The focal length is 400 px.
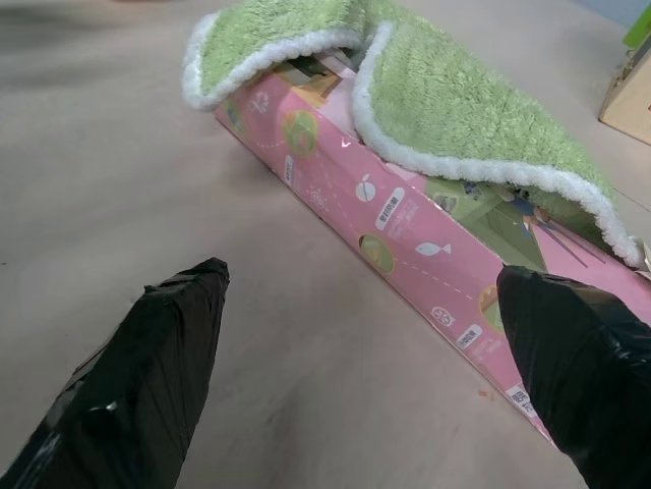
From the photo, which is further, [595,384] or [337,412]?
[337,412]

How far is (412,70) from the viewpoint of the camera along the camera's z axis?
0.186 m

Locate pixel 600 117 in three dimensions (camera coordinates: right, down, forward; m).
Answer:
(0.239, -0.109, 0.337)

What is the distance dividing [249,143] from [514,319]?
18.0cm

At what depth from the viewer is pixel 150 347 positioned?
0.063 meters

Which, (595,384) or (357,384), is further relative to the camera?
(357,384)

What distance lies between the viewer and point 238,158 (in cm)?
24.1

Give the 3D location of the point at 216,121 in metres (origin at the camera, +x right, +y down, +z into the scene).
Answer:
(-0.068, -0.080, 0.257)

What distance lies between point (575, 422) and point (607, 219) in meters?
0.111

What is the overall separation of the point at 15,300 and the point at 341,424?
5.48 inches

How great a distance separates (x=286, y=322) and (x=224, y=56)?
5.05 inches

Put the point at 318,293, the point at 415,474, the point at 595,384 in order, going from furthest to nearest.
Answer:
the point at 318,293 → the point at 415,474 → the point at 595,384

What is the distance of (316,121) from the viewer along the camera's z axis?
188mm

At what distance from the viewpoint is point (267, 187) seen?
9.05 inches

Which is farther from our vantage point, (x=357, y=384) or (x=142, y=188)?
(x=142, y=188)

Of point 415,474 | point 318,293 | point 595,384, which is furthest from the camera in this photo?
point 318,293

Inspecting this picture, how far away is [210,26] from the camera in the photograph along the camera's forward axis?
0.198 meters

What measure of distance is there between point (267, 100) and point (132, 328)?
0.533 feet

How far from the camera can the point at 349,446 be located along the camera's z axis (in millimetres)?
151

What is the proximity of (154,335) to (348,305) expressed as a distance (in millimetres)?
134

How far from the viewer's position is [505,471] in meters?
0.157

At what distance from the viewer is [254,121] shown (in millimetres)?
215

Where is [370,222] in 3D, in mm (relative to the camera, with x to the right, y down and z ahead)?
(23, -11, 184)
